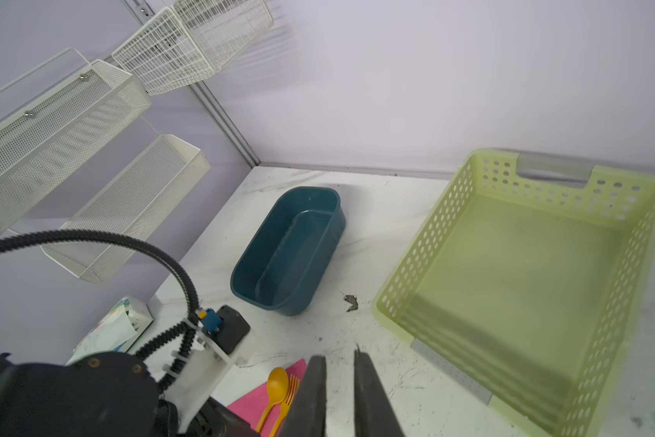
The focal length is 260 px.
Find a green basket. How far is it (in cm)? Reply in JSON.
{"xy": [511, 294], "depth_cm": 34.3}
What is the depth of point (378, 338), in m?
0.38
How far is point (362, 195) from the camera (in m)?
0.57
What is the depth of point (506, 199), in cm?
40.3
